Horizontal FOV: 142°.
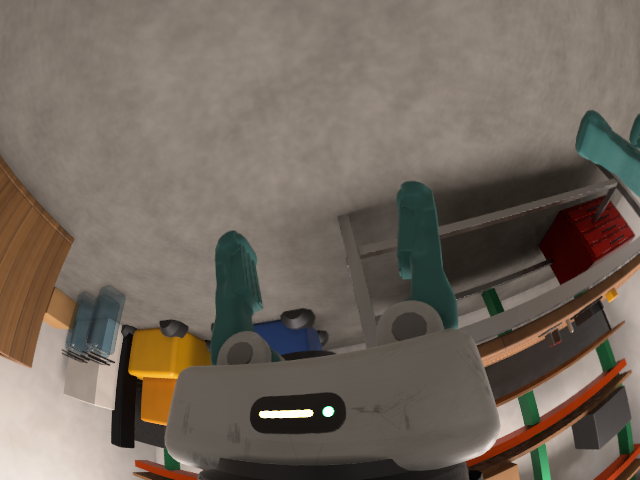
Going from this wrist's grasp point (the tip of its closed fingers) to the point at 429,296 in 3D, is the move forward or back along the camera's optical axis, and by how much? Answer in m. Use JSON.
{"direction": "back", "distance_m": 0.054}

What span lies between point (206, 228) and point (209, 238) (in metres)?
0.083

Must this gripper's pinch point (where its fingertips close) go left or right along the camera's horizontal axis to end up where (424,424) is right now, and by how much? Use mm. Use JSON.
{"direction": "right", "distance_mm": 17}

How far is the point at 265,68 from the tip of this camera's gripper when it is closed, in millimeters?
869

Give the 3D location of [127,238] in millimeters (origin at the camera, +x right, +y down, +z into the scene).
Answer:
(-1164, -9, 1258)

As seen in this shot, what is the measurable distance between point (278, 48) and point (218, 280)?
885 mm

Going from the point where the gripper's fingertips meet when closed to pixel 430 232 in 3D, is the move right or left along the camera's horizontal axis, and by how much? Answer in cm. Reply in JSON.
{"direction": "right", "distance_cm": 4.0}

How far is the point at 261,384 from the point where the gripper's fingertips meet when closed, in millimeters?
86

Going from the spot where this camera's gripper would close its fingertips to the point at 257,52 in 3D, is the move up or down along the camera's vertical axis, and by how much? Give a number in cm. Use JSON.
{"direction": "up", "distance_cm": 62.1}

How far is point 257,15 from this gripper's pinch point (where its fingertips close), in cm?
86.9

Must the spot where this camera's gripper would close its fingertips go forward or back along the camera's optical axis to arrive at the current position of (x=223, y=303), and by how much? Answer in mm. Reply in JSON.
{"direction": "back", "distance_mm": 31}

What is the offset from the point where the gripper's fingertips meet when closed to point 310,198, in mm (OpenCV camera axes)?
(-46, -193, 1117)

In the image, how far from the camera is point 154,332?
2.226m

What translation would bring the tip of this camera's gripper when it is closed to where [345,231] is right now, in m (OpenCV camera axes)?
(0.126, -0.034, 1.154)

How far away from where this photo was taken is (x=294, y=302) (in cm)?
207.8

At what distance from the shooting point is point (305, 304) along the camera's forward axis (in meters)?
2.131

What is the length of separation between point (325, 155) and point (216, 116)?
1.573ft

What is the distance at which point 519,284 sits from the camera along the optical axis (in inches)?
108.48

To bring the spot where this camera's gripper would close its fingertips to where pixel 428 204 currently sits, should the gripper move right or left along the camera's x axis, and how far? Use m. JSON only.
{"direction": "right", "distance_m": 0.043}

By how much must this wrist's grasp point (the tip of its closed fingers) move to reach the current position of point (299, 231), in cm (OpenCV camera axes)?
(-11.3, -3.9, 129.2)
